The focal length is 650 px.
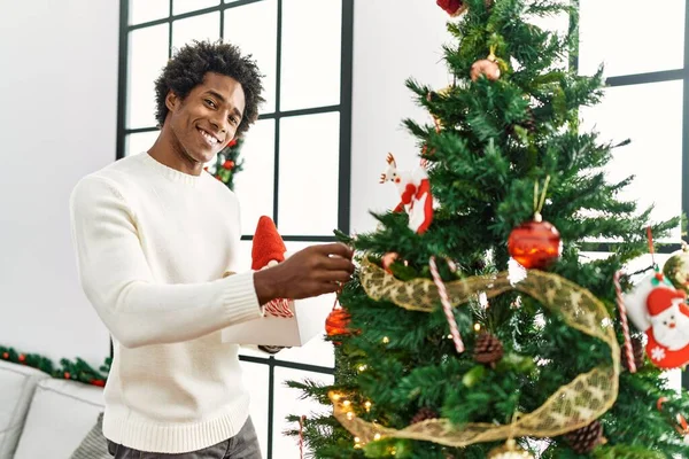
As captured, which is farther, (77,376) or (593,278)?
(77,376)

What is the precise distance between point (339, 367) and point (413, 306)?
0.37 meters

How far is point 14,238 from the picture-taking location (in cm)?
289

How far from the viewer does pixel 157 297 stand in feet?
3.32

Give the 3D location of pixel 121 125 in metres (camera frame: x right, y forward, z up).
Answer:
(-0.87, 2.51, 0.40)

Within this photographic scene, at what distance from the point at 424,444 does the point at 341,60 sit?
1.30 metres

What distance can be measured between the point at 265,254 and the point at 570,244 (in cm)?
55

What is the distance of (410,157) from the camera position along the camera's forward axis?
170 centimetres

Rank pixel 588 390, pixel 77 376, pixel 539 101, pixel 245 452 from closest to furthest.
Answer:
pixel 588 390 < pixel 539 101 < pixel 245 452 < pixel 77 376

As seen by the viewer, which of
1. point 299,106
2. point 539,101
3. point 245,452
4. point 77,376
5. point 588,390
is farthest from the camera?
point 77,376

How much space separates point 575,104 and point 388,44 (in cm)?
95

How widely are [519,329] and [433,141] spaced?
359mm

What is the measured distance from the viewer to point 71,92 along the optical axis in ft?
8.73

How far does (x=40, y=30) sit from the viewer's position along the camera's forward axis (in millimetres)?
2822

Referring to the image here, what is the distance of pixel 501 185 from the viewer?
2.67ft

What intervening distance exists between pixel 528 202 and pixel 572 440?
11.5 inches

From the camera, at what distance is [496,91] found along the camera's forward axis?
835 mm

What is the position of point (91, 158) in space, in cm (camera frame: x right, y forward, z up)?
(-101, 258, 28)

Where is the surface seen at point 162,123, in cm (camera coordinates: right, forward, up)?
(-42, 150, 25)

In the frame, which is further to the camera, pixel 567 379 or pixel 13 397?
pixel 13 397

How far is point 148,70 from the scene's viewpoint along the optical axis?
2477mm

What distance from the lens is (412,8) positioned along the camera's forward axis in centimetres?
170

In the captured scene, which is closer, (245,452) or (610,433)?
(610,433)
